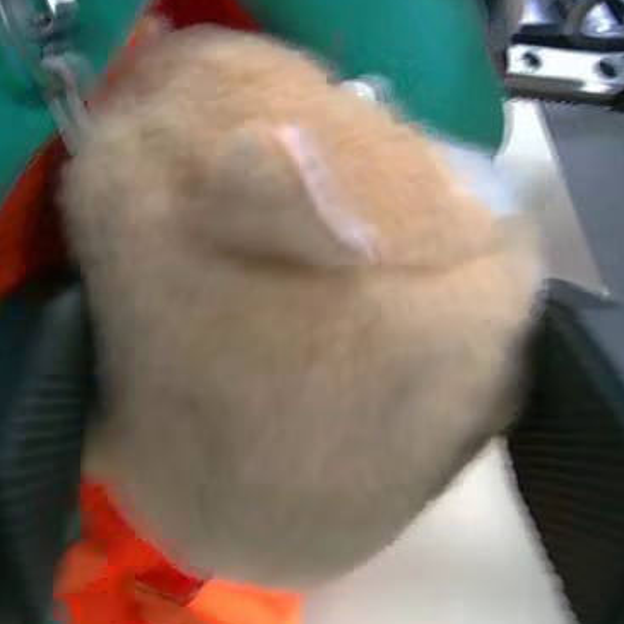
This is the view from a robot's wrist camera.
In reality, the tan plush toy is 5.6cm wide.
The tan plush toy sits 6.9cm from the camera.
